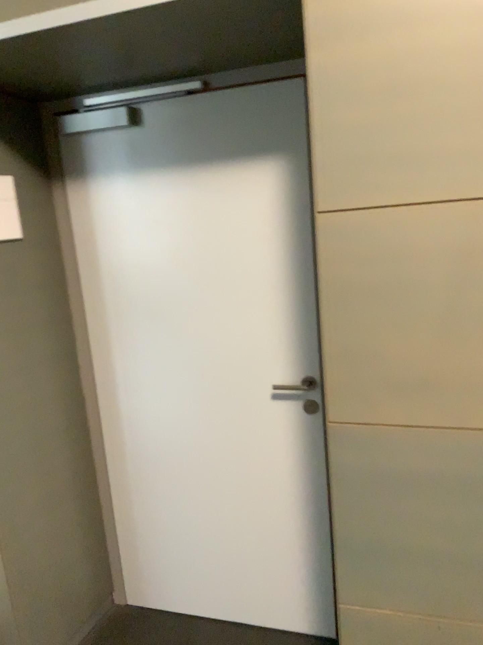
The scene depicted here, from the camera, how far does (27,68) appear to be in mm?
1562

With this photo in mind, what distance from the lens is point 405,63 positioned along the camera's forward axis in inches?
43.5

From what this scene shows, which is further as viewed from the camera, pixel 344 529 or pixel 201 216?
pixel 201 216

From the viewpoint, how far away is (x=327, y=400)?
1.35m

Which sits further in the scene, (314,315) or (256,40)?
(314,315)

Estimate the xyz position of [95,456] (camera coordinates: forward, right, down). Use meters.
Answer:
(2.16, -0.58, 0.56)

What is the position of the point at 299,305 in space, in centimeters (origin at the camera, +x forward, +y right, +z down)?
(181, 20, -4)

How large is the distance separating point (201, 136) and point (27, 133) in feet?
1.96

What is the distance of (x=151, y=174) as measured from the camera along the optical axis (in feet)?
6.14

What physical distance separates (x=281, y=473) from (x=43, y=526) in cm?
87

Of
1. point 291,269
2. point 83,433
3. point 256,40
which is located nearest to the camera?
point 256,40

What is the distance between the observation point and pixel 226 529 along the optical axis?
209cm

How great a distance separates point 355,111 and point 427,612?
121 cm

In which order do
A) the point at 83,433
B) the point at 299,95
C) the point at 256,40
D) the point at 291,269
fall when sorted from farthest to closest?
the point at 83,433
the point at 291,269
the point at 299,95
the point at 256,40

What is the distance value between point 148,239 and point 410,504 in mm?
1206

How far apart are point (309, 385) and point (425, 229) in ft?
2.72

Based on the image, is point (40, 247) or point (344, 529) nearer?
point (344, 529)

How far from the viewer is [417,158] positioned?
1.14m

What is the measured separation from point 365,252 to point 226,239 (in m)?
0.71

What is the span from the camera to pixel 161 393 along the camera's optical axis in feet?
6.72

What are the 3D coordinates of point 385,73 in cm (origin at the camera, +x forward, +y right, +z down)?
(112, 30, -50)

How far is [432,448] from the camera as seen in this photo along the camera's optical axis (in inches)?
49.4

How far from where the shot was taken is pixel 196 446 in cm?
205
